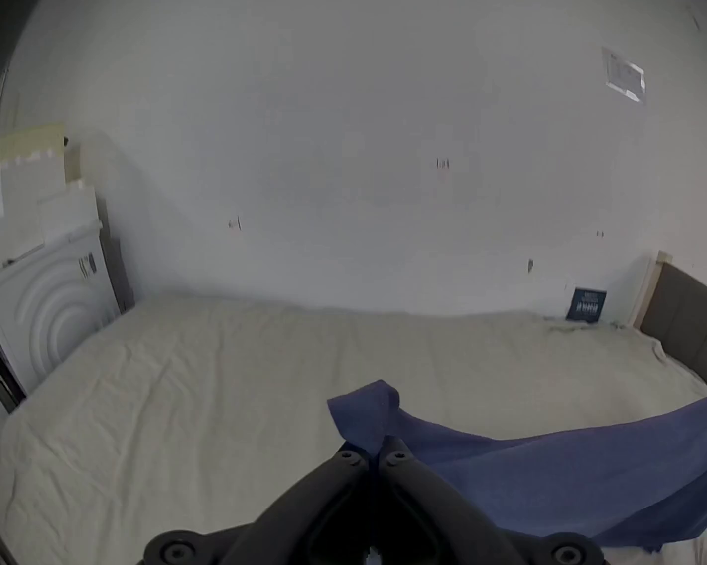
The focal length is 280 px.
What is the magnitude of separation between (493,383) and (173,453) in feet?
2.148

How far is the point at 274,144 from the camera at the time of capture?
77.8 centimetres

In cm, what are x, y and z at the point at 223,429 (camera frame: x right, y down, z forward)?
(-24.1, 25.6, 42.6)

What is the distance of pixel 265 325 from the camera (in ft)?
2.544

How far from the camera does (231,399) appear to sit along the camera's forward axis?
500mm

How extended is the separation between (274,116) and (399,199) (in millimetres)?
460

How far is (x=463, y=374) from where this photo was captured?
573 mm

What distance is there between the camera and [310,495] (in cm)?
6.3

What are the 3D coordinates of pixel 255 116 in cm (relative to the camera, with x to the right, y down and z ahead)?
(-30.5, -51.6, 74.7)

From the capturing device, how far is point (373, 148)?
0.755 meters

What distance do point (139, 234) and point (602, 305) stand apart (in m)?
1.878

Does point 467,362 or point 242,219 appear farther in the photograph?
point 242,219

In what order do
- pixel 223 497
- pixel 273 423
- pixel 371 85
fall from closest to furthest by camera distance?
pixel 223 497 → pixel 273 423 → pixel 371 85

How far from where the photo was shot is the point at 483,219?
0.786m

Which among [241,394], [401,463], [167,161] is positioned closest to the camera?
[401,463]

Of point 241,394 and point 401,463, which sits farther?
point 241,394

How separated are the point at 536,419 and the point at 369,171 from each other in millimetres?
753

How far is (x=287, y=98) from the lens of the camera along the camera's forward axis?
2.364ft

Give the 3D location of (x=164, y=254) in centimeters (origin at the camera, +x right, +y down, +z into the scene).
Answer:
(-74.7, -12.8, 96.0)

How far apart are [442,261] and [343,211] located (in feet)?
1.120

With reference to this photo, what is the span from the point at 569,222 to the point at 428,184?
1.639ft

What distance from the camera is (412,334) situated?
0.738 m
